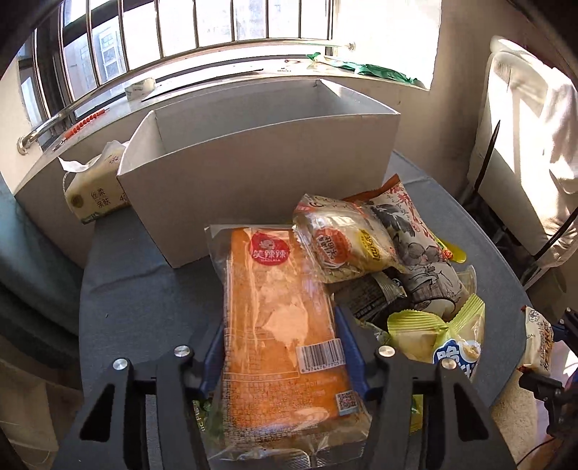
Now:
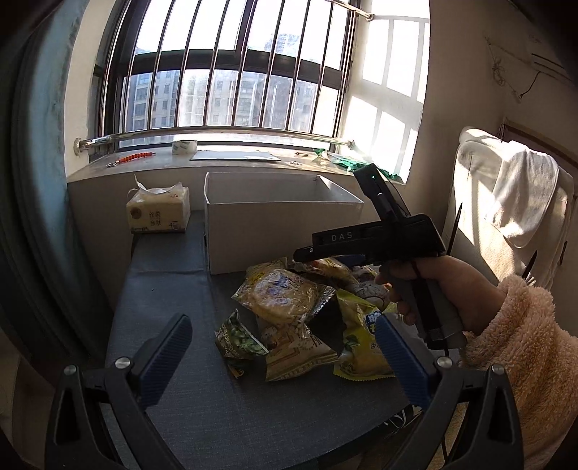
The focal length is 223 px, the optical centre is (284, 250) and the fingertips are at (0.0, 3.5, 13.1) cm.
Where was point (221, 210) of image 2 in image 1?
[146, 175]
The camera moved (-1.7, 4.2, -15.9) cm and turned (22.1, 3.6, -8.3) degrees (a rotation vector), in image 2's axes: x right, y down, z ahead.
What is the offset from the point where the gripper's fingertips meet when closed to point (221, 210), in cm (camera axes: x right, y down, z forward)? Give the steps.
In image 1: (146, 175)
Lens distortion: too large to triangulate
Depth ≈ 29.6 cm
Right of the camera ≈ -8.8 cm
Down from the camera ≈ -5.5 cm
From the fingertips = (right, down, depth) − fingertips = (-8.8, -5.5, 29.6) − (0.0, 3.5, 13.1) = (-8.8, -9.0, 16.5) cm
Between the fingers? no
